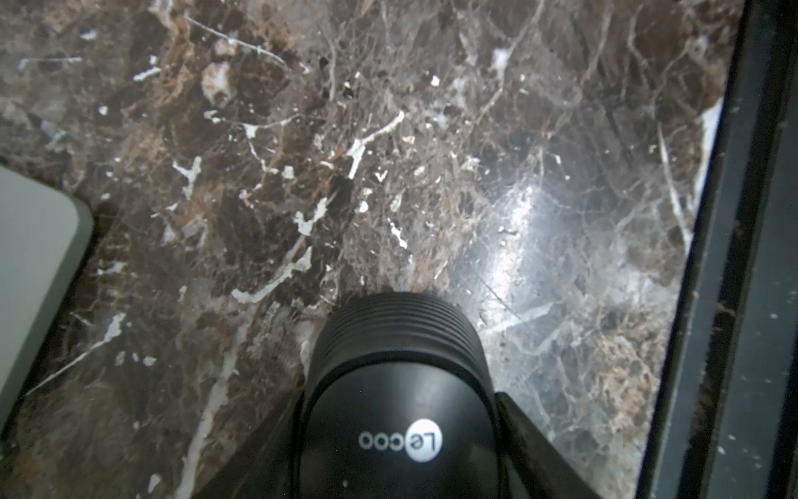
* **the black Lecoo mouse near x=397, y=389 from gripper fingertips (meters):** 0.03
